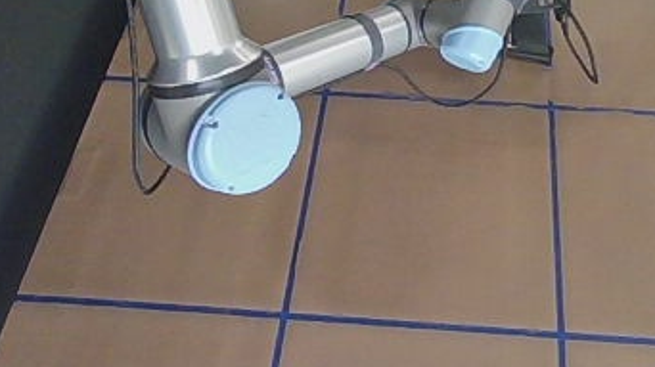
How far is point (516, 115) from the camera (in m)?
1.229
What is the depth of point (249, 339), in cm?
100.4
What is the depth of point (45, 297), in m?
1.037
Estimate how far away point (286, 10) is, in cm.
136.6
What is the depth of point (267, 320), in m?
1.019
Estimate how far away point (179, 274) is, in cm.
106.0
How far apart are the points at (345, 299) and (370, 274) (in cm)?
5.3
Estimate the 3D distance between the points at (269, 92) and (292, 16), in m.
0.700
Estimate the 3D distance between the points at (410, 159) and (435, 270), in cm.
19.9
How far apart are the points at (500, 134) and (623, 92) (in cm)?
24.3
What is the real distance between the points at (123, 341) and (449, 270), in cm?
47.6
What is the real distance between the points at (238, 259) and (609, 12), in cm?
82.4
